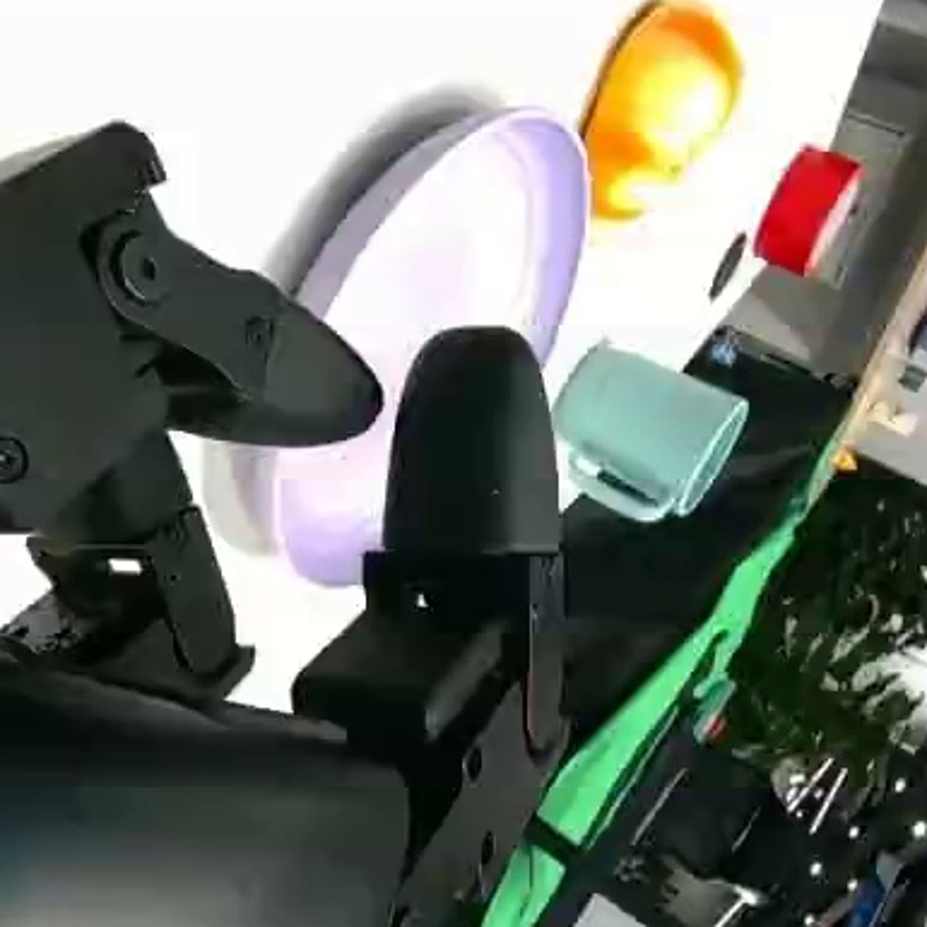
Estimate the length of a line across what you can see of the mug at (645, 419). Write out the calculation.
True size ≈ 9.1 cm
Endpoints: (605, 506), (670, 366)
Size in the image = √((670 - 605)² + (506 - 366)²) = 154 px
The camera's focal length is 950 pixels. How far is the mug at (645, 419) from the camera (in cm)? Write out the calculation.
Depth = focal length × true size / size in the image = 950 × 9.1 / 154 = 56.1 cm
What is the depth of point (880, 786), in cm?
396.3
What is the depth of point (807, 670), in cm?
390.6
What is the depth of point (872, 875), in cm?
406.4
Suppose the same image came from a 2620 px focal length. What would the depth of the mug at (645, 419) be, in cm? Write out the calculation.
Depth = focal length × true size / size in the image = 2620 × 9.1 / 154 = 154.8 cm
